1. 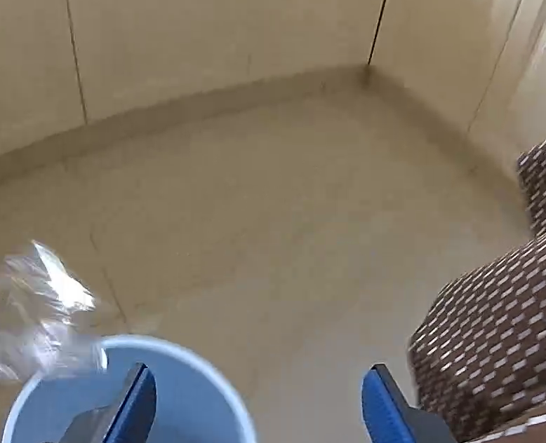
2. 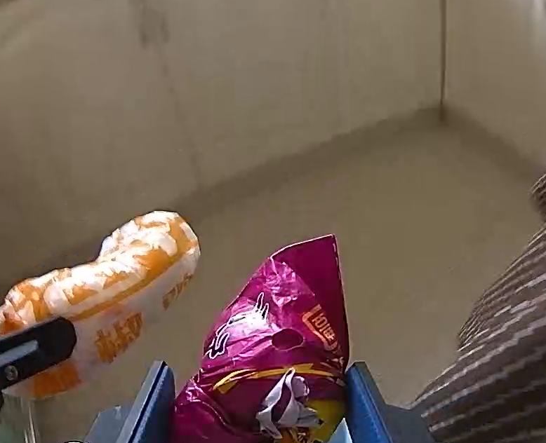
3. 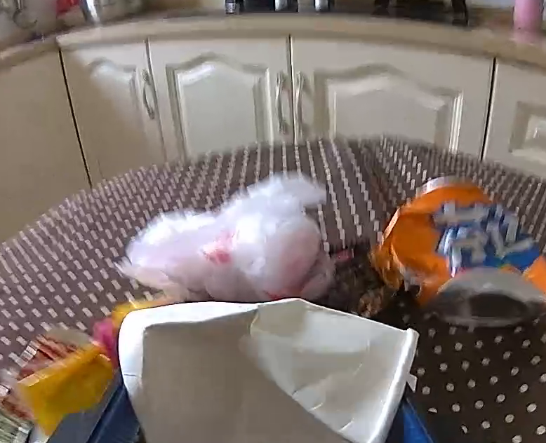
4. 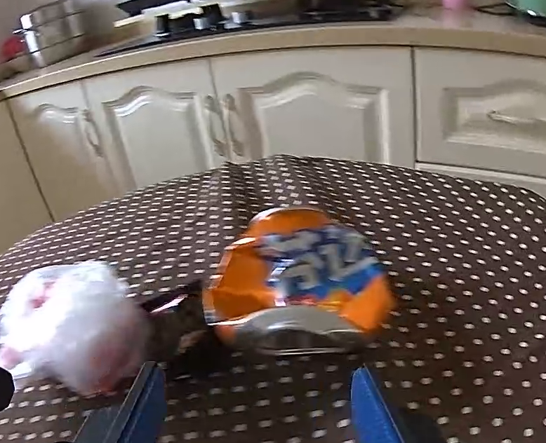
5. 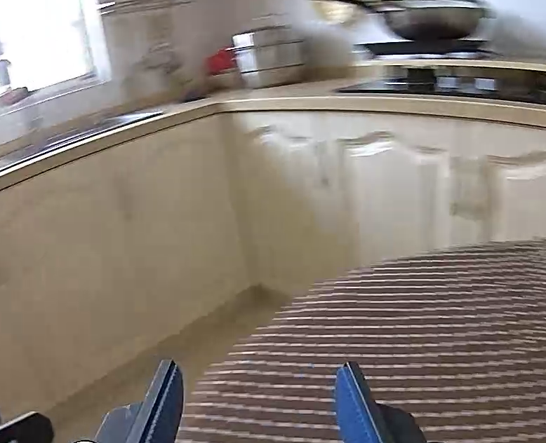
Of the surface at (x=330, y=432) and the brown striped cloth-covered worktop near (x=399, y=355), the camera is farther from the brown striped cloth-covered worktop near (x=399, y=355).
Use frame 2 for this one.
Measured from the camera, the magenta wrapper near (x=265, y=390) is ten centimetres away.
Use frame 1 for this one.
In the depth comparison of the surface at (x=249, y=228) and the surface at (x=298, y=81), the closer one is the surface at (x=249, y=228).
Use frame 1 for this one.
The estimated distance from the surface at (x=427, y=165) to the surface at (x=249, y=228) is fifty-three centimetres.
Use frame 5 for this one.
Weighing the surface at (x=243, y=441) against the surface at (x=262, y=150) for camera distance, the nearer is the surface at (x=243, y=441).
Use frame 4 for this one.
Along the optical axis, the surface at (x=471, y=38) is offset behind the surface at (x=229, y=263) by thirty-seven centimetres.
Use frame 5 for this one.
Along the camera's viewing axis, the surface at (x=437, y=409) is twenty-five centimetres out.
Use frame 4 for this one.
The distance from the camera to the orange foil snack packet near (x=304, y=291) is twenty-three centimetres.
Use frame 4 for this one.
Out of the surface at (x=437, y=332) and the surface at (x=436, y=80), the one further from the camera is the surface at (x=436, y=80).
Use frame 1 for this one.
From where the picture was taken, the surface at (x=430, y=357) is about twenty-eight centimetres away.
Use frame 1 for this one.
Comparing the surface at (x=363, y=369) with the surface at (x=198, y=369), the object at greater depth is the surface at (x=363, y=369).
